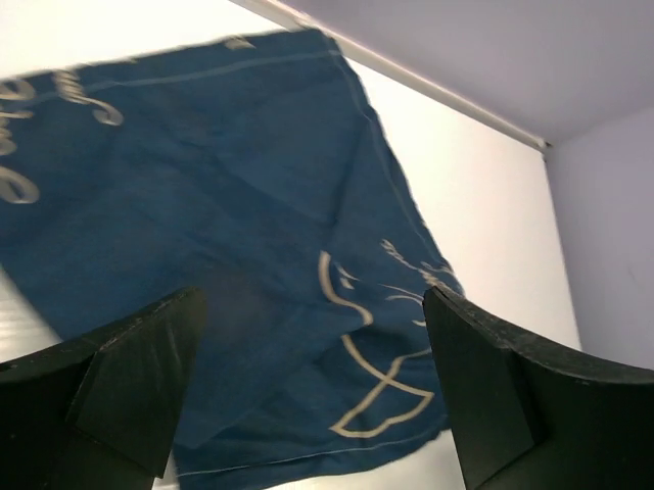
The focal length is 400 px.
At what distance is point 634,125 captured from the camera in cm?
66.1

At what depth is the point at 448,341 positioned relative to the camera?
12.6 centimetres

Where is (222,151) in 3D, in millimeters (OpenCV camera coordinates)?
(-86, -79, 318)

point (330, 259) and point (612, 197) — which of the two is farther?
point (612, 197)

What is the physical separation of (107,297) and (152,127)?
0.413ft

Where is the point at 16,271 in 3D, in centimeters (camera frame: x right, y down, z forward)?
(-17.5, 1.1, 22.0)

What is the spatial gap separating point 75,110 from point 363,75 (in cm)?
30.7

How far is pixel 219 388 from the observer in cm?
22.1

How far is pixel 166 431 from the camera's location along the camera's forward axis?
0.118 metres

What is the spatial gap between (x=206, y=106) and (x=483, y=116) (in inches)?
18.17

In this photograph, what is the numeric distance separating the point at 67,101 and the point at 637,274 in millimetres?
774

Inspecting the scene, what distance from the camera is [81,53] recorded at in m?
0.277

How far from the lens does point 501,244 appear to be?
0.554 m

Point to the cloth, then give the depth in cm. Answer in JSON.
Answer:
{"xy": [204, 203], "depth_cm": 29.9}

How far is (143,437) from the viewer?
10.4cm

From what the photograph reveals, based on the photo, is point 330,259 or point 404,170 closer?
point 330,259

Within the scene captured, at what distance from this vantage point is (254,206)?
0.326 m

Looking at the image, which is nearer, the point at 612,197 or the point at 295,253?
the point at 295,253
